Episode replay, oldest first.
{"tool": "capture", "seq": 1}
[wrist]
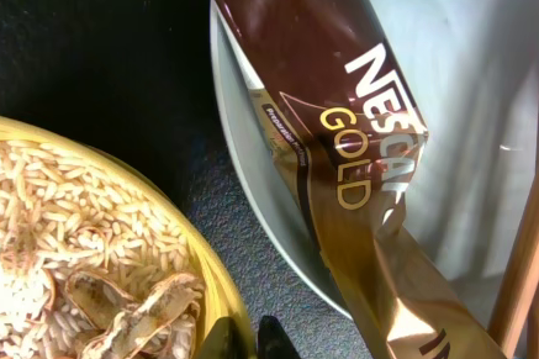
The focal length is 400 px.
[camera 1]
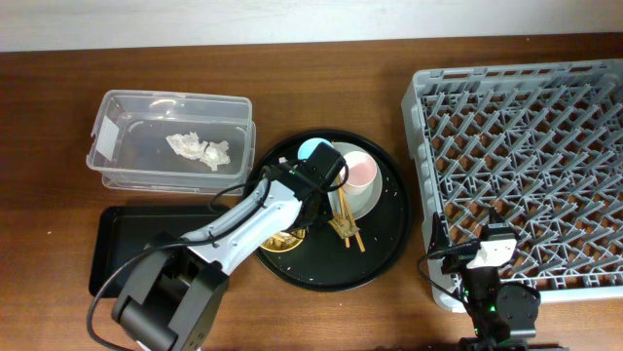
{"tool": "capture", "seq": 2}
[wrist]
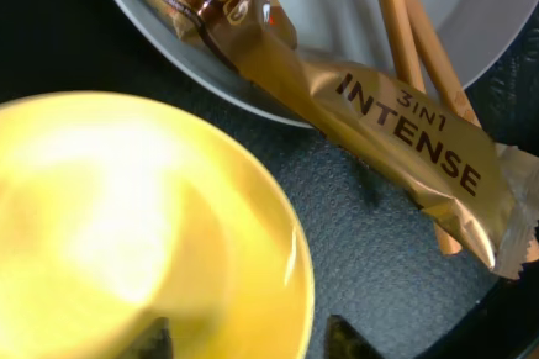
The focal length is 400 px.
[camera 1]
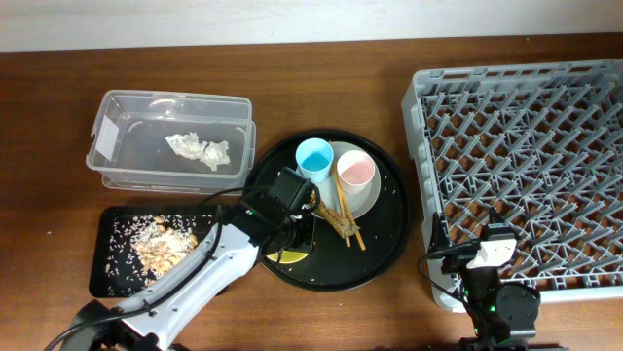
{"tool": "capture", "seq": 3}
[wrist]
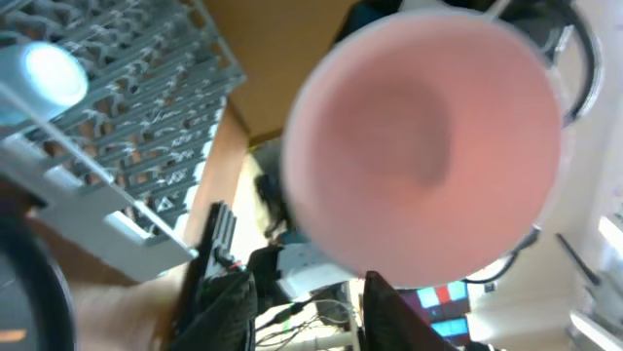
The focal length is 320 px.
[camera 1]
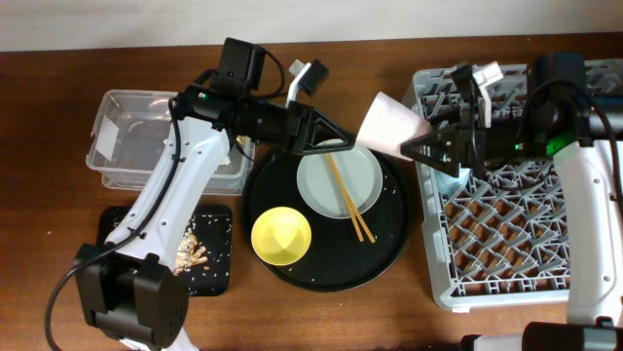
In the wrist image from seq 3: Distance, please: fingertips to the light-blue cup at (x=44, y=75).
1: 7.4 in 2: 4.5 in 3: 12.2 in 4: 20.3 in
3
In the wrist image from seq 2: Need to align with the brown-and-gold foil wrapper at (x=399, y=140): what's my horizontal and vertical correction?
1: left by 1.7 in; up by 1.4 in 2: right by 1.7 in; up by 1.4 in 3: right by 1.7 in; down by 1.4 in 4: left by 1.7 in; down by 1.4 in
2
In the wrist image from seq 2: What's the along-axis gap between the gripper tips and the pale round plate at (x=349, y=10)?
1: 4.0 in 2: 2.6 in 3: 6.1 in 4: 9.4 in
1
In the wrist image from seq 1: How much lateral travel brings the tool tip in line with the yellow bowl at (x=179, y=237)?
left by 0.8 in
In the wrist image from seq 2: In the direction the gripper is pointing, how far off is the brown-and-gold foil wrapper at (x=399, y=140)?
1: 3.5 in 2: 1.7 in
2
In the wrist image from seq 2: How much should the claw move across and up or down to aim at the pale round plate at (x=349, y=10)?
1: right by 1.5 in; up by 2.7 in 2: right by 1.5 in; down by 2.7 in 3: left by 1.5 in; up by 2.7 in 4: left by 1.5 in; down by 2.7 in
1
